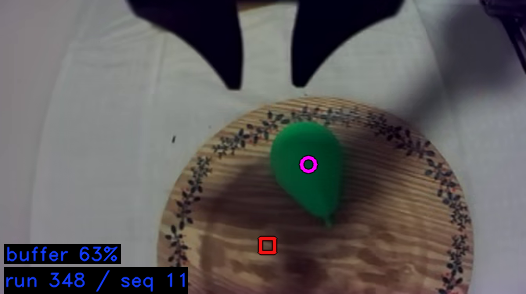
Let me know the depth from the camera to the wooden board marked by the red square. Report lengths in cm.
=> 26.6
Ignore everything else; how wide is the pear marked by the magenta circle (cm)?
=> 7.1
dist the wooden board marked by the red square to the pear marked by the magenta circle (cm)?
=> 9.1
